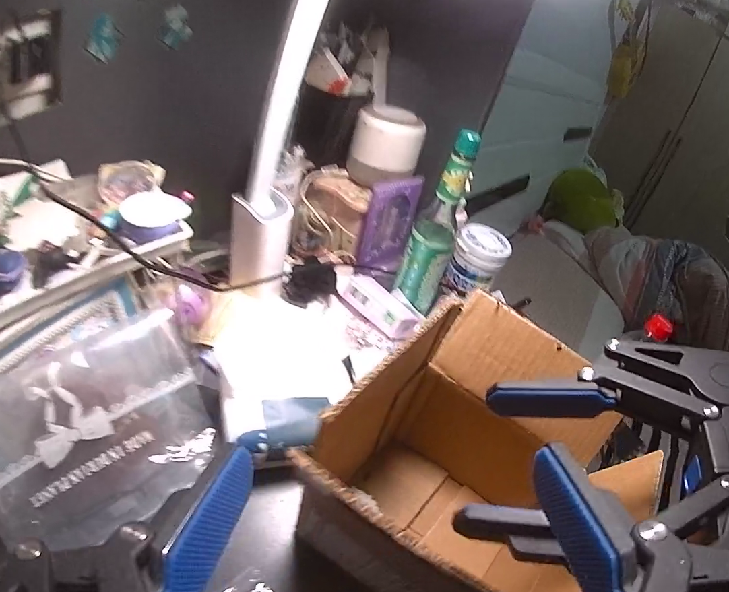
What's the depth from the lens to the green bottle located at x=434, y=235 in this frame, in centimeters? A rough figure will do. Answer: 43 centimeters
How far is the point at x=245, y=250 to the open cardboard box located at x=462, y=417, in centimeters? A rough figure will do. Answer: 27 centimeters
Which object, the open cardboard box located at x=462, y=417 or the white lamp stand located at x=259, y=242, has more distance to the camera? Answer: The white lamp stand
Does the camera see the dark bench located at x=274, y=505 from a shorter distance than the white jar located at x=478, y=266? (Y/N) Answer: Y
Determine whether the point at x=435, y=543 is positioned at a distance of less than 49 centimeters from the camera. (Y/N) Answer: Y
